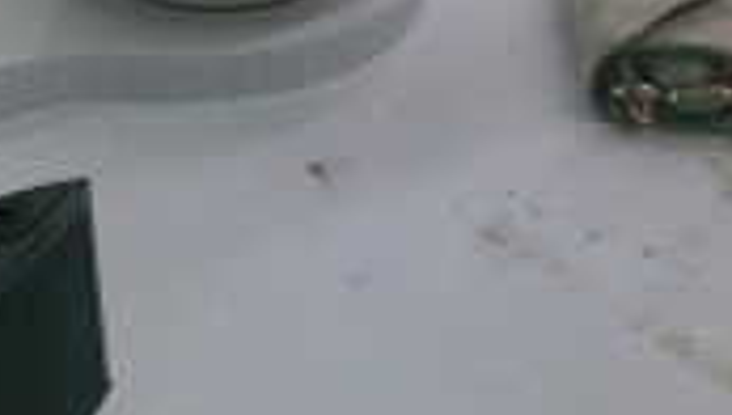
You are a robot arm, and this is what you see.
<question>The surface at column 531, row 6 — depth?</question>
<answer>340 millimeters</answer>
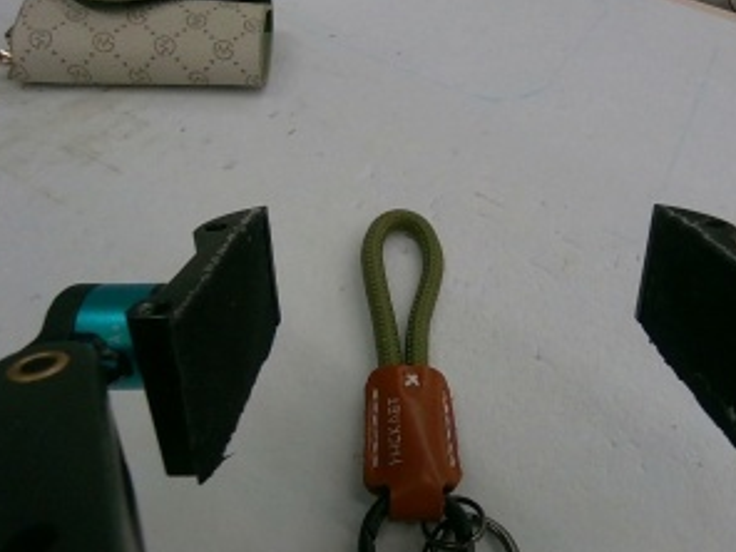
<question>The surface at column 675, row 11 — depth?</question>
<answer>328 millimeters</answer>
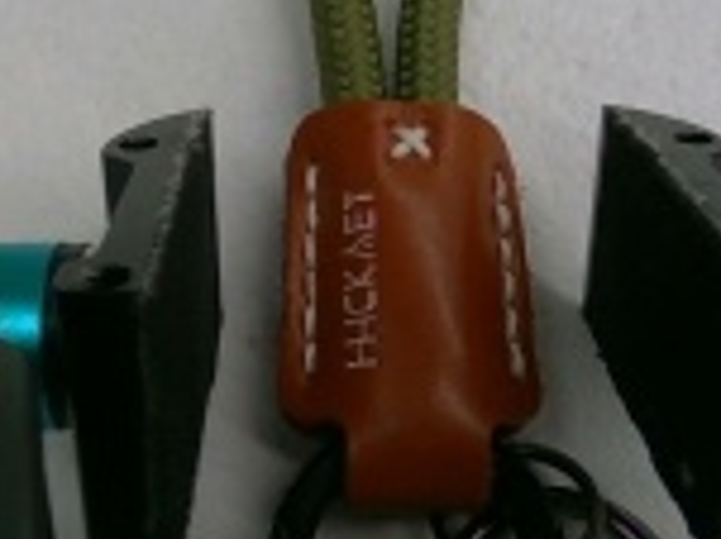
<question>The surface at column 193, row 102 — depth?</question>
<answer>113 millimeters</answer>
